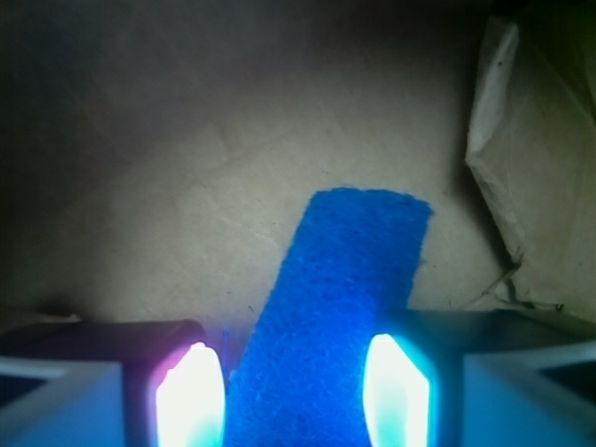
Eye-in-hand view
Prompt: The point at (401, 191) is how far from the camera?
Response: ~8.3 centimeters

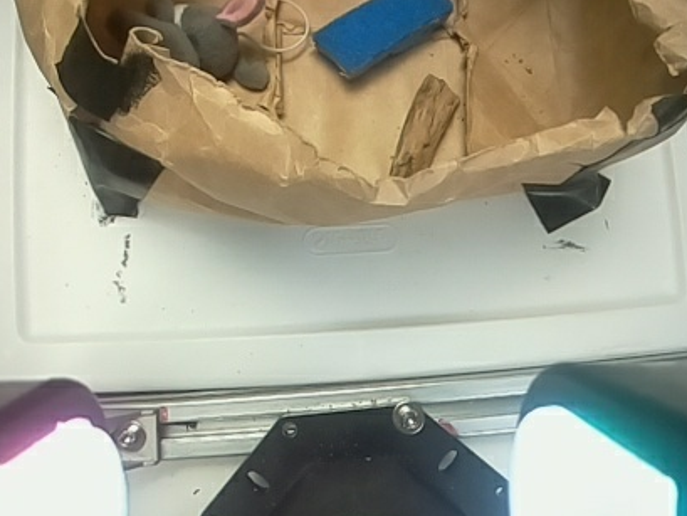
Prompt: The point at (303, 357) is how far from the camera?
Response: ~29.6 centimeters

